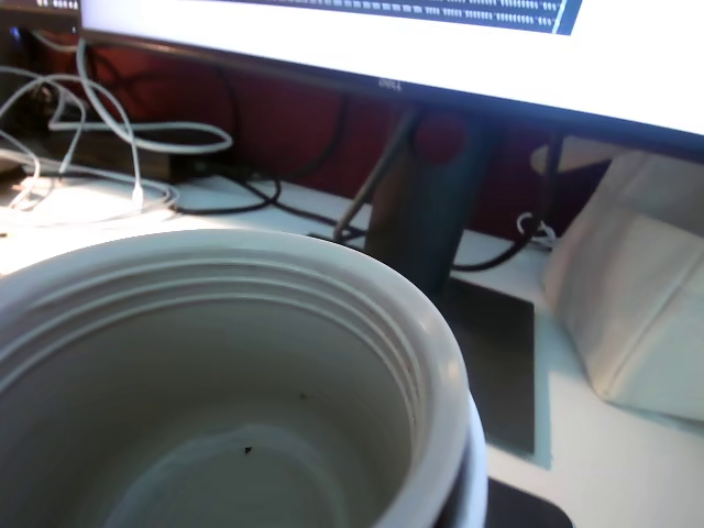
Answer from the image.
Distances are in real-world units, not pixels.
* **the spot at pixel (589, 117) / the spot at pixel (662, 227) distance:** 0.102 m
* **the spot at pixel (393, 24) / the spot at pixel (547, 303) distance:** 0.280 m
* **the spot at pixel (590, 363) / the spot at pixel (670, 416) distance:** 0.055 m
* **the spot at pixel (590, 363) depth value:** 0.254 m
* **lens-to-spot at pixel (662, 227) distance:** 0.208 m
